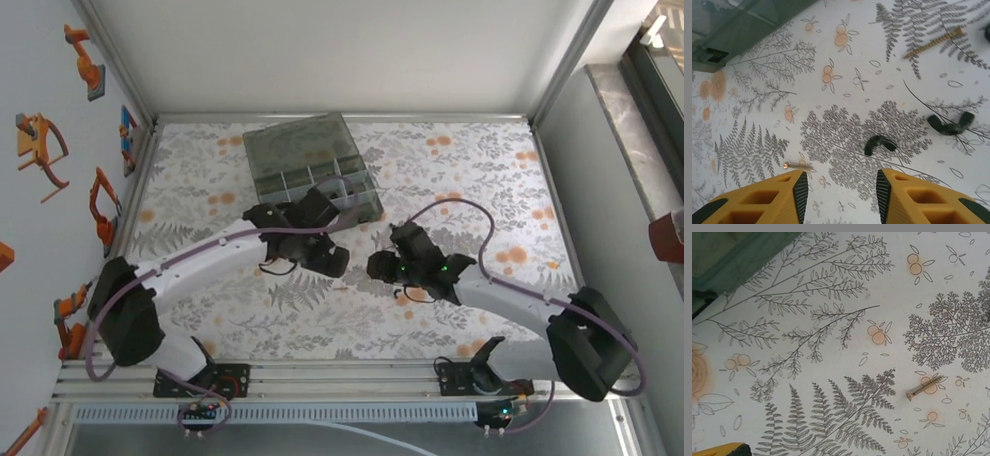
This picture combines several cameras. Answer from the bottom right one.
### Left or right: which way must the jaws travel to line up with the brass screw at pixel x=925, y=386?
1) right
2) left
1

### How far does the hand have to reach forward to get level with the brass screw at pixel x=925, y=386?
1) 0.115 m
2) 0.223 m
1

